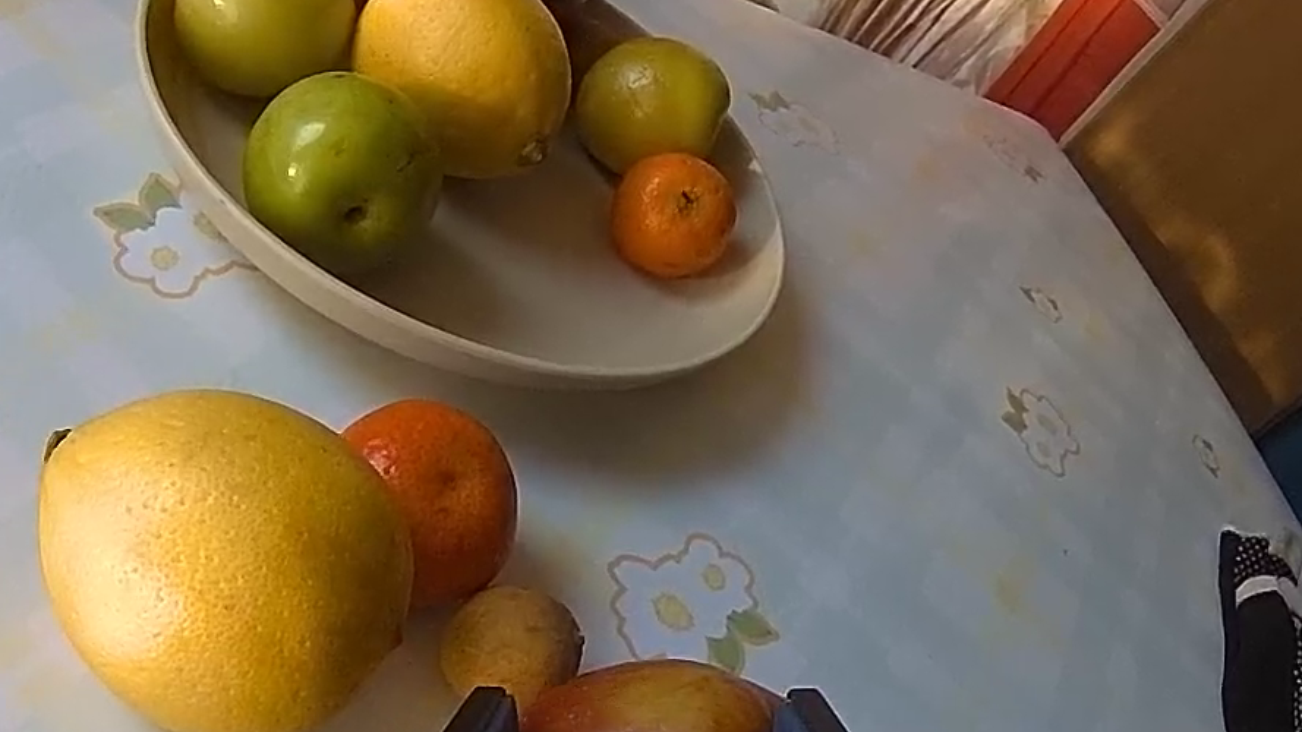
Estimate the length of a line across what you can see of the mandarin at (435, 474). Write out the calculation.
True size: about 3.9 cm
Endpoints: (405, 400), (483, 589)
Size in pixels = sqrt((483 - 405)^2 + (589 - 400)^2) = 204 px
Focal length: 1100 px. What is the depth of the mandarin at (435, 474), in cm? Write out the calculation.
Depth = focal length * true size / size in pixels = 1100 * 3.9 / 204 = 21.0 cm
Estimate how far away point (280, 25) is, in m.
0.25
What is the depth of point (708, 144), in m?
0.32
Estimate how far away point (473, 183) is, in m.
0.30
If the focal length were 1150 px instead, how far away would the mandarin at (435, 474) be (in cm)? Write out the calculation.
Depth = focal length * true size / size in pixels = 1150 * 3.9 / 204 = 22.0 cm
